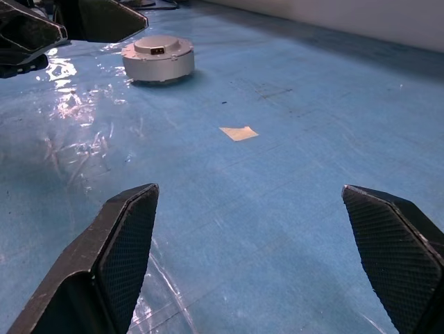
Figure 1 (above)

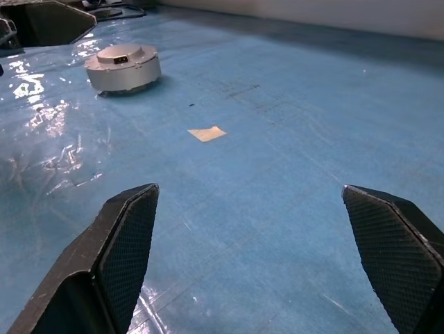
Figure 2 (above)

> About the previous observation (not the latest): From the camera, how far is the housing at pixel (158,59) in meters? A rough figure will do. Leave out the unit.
0.32
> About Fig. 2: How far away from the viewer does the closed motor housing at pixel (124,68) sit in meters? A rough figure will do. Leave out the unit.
0.32
